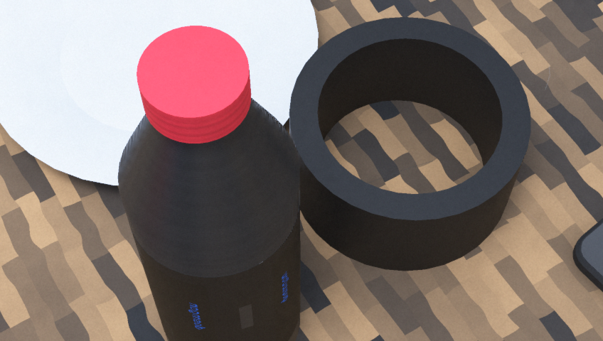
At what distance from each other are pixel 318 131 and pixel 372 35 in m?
0.055

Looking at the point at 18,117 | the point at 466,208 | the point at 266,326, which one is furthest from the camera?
the point at 18,117

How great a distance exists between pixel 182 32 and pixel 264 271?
9.0 cm

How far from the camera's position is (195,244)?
30.3cm

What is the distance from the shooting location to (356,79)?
456mm

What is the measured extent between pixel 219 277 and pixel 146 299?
0.119m

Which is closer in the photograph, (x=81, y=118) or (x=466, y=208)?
(x=466, y=208)

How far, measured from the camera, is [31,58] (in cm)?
48.1

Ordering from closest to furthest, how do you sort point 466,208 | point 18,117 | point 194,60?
point 194,60, point 466,208, point 18,117

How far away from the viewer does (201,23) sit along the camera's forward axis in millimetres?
498

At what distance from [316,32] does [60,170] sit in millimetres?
135

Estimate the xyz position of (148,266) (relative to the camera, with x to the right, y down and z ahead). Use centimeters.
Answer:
(-5.0, 3.2, 33.7)

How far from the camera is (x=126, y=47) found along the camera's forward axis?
1.612 feet

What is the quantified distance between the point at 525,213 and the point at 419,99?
7.3 cm

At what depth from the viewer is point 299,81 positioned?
0.428m

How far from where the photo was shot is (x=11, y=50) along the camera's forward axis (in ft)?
1.575

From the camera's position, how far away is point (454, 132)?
0.472m

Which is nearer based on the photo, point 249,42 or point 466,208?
point 466,208

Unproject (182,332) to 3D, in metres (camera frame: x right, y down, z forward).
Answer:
(-0.044, 0.059, 0.374)

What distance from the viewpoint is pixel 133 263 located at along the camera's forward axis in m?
0.440

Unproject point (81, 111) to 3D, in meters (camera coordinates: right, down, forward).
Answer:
(-0.102, -0.027, 0.473)

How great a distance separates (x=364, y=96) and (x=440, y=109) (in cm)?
3.7

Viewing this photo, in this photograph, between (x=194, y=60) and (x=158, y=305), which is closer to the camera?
(x=194, y=60)
